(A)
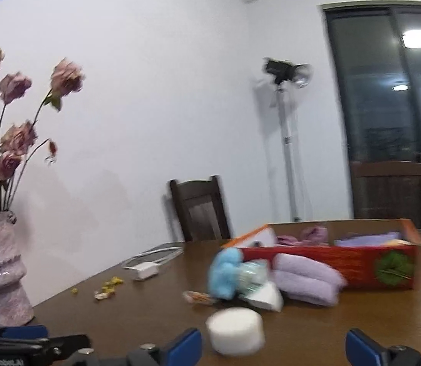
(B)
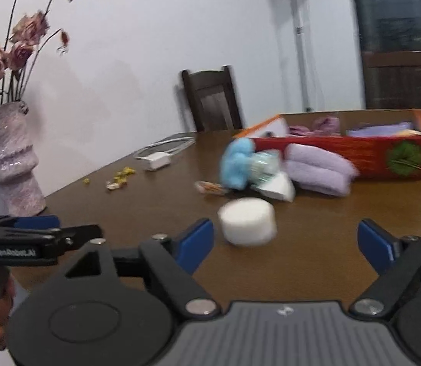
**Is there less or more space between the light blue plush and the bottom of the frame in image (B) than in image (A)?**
More.

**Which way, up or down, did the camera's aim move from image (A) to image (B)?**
Down.

